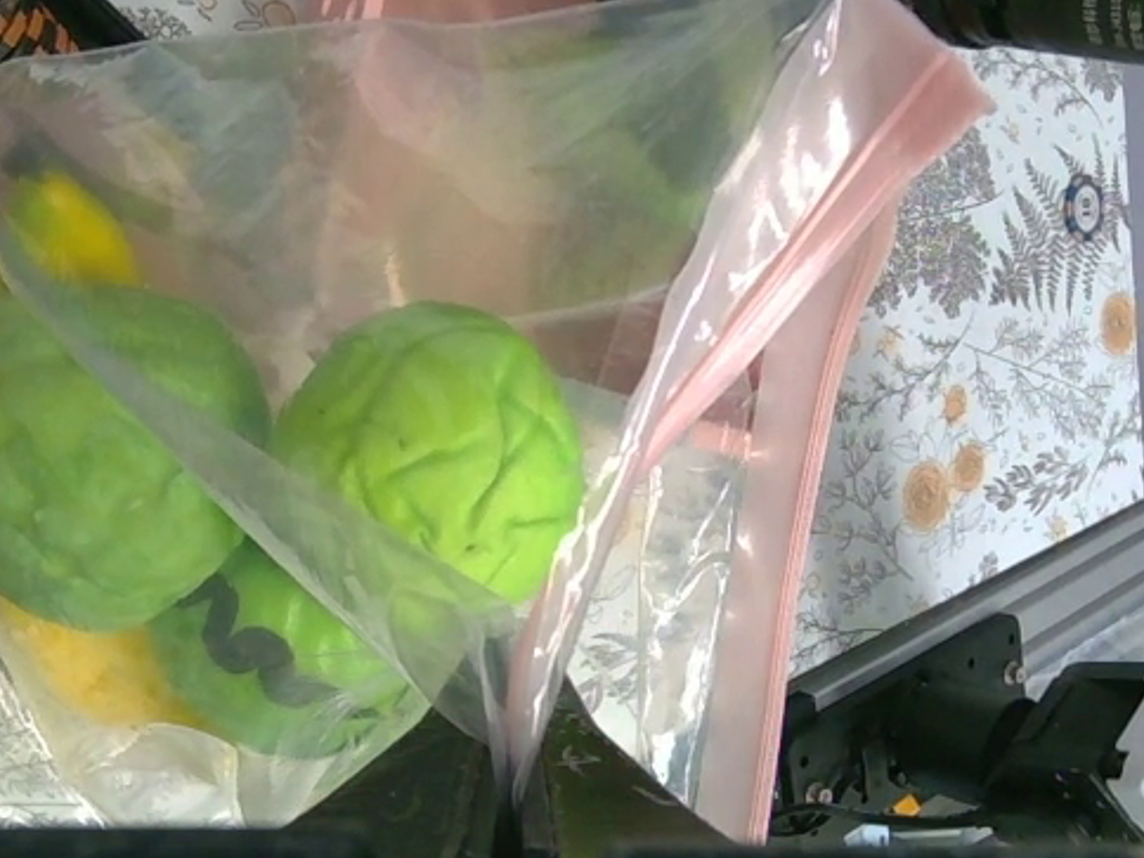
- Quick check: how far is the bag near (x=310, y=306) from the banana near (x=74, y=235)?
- 49 mm.
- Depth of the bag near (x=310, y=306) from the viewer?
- 206 mm.
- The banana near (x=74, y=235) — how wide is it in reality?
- 18 mm.
